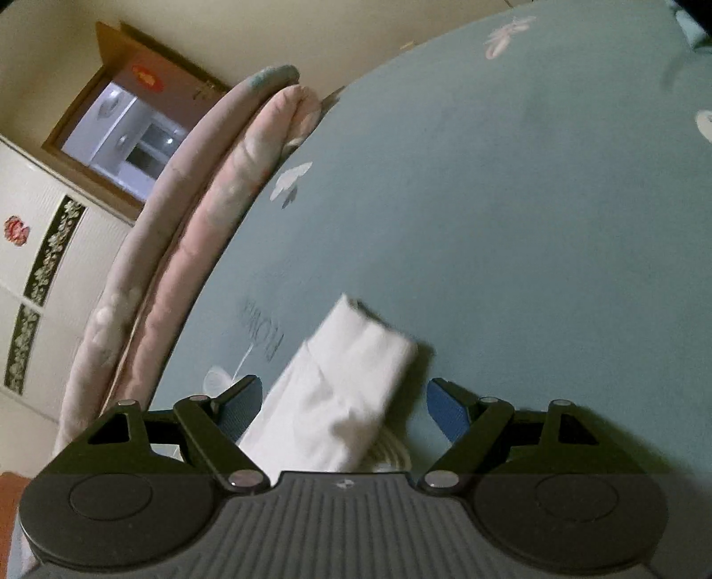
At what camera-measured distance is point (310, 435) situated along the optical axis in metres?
0.164

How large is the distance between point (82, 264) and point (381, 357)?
7.523ft

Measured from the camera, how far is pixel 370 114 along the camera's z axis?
40.9 centimetres

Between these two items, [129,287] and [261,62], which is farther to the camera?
[261,62]

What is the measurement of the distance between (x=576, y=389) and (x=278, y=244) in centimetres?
35.8

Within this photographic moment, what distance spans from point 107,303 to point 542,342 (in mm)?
723

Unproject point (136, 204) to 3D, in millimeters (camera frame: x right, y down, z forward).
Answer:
(-1557, -762, 2013)

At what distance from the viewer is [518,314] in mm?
137

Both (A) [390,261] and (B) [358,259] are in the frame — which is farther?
(B) [358,259]

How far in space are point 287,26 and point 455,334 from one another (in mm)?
1564

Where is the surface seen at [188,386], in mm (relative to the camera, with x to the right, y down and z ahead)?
(-229, 115, 431)

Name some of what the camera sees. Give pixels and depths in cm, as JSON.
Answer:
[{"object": "doorway", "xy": [119, 133], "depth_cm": 240.3}, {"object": "sleeve cuff", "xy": [356, 343], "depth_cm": 16.4}]

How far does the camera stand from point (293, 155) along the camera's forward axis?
59.5 centimetres

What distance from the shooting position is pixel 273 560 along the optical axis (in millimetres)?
37

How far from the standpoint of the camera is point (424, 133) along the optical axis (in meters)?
0.272

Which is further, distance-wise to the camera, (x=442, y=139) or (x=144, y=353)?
(x=144, y=353)

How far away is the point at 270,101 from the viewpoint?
1.937 ft

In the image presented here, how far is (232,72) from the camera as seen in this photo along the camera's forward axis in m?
1.566
